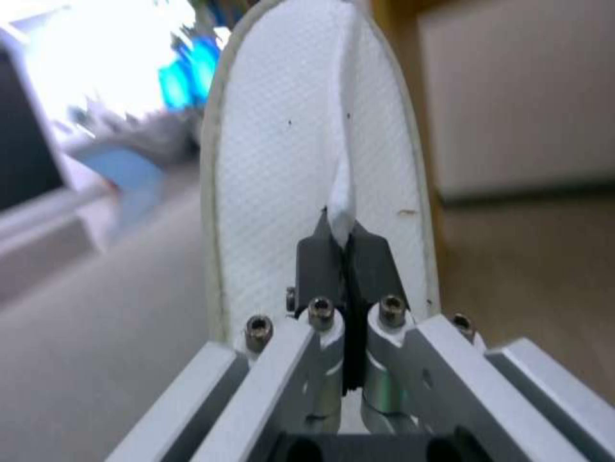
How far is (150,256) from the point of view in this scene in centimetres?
174.4

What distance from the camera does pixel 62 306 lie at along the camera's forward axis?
1558 mm

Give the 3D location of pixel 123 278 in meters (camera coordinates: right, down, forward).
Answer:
(-0.974, 0.191, 1.612)

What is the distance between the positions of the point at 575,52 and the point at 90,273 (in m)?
2.392

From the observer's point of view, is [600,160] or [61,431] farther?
[600,160]

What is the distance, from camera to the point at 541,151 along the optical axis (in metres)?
1.083

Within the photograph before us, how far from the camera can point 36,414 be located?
3.107ft

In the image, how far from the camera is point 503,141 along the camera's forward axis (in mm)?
1126

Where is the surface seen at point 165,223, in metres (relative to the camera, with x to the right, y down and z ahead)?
(-1.024, -0.032, 2.201)

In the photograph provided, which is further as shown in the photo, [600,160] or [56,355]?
[56,355]

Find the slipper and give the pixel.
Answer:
(269,192)

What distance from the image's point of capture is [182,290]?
1300 millimetres

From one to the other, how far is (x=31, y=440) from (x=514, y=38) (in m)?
1.737

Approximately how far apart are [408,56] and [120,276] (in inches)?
63.36

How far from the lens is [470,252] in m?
0.909

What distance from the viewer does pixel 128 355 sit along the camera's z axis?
104.9 cm

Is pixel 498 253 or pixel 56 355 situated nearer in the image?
pixel 498 253

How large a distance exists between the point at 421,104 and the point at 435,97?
0.310 metres
